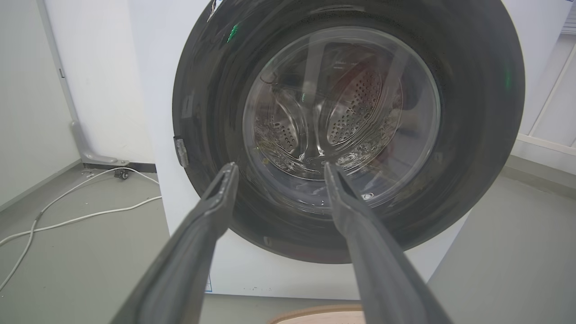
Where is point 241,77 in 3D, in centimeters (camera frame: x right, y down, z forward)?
(-6.7, -11.4, 32.2)

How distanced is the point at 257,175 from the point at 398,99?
27.1 cm

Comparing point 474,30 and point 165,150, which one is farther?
point 165,150

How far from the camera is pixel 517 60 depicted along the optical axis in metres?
0.24

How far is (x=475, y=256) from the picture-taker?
29.74 inches

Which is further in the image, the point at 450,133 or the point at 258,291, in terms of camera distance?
the point at 258,291

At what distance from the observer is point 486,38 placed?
0.25 meters

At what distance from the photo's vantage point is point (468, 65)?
0.28 meters

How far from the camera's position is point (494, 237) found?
0.84 metres

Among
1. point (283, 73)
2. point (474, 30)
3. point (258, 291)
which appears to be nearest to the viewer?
point (474, 30)

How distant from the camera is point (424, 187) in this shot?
378 millimetres

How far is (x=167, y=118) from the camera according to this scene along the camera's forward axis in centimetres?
34.8

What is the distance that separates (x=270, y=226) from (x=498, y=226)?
1.06 m

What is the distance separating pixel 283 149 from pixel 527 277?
36.49 inches

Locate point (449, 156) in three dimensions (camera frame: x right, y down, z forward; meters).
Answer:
(0.257, 0.002, 0.344)

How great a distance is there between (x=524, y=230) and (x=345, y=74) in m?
1.13

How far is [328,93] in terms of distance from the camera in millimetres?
383

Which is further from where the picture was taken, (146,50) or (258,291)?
(258,291)

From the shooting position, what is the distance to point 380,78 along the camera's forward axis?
348mm

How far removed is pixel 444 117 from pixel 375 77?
0.12 metres

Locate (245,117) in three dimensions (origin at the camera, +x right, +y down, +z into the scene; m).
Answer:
(-0.069, -0.062, 0.361)

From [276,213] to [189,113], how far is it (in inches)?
9.01

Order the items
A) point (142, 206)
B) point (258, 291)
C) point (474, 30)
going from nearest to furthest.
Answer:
1. point (474, 30)
2. point (258, 291)
3. point (142, 206)
